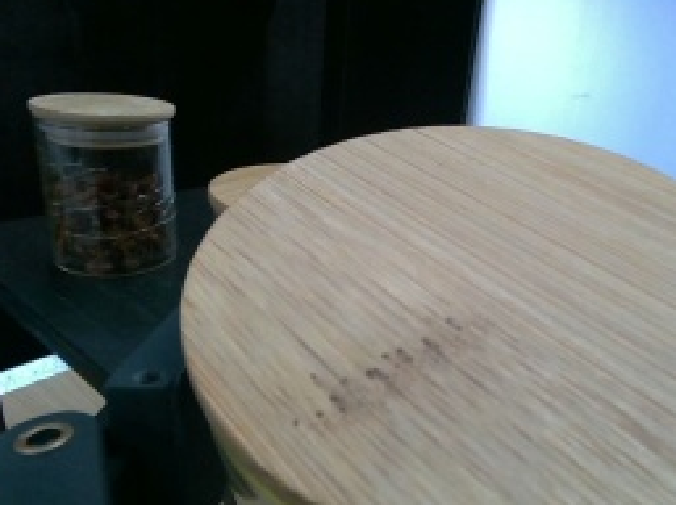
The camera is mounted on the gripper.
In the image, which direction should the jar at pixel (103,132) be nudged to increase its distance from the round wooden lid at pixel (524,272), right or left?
left
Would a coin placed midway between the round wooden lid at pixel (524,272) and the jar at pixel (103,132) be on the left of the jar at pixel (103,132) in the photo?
no
